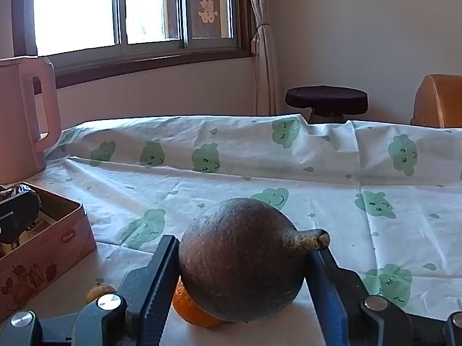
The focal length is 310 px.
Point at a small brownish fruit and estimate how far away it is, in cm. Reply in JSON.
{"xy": [243, 255], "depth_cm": 9.5}
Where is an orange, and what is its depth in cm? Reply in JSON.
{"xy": [187, 309], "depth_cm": 18.4}
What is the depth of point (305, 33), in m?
2.380
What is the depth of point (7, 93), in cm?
40.1
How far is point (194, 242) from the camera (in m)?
0.102
